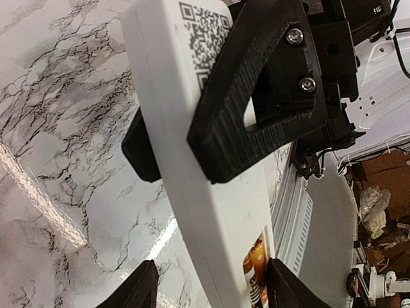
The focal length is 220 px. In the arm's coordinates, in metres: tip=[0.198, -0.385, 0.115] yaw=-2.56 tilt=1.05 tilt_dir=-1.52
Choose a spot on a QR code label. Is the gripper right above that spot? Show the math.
QR code label: at (203, 32)
Going straight down, the gripper lands at: (211, 271)
Error right in the picture ≈ -0.049 m
Error up in the picture ≈ 0.061 m
Picture right, in the arm's axes = (cos(yaw), sin(yaw)) = (cos(-2.56), sin(-2.56)) = (-0.836, -0.549)
Picture up, in the arm's axes = (-sin(yaw), cos(yaw)) = (0.549, -0.836)
Move = error right × picture right + error up × picture up = -0.049 × (-0.836, -0.549) + 0.061 × (0.549, -0.836) = (0.074, -0.024) m
New position = tip + move = (0.198, -0.385) + (0.074, -0.024) = (0.272, -0.409) m
Distance to move = √(0.074² + (-0.024)²) = 0.078 m
Lined up (within 0.02 m)? 0.078 ≥ 0.02, so no
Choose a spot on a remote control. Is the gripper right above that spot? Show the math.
Remote control: at (218, 219)
Going straight down, the gripper lands at: (211, 271)
Error right in the picture ≈ -0.029 m (measured in the arm's xy plane; from this camera angle, the point appears right of the landing spot)
Error up in the picture ≈ 0.019 m
Picture right, in the arm's axes = (cos(yaw), sin(yaw)) = (cos(-2.56), sin(-2.56)) = (-0.836, -0.549)
Picture up, in the arm's axes = (-sin(yaw), cos(yaw)) = (0.549, -0.836)
Move = error right × picture right + error up × picture up = -0.029 × (-0.836, -0.549) + 0.019 × (0.549, -0.836) = (0.035, 0.000) m
New position = tip + move = (0.198, -0.385) + (0.035, 0.000) = (0.233, -0.385) m
Distance to move = √(0.035² + 0.000²) = 0.035 m
Lined up (within 0.02 m)? 0.035 ≥ 0.02, so no
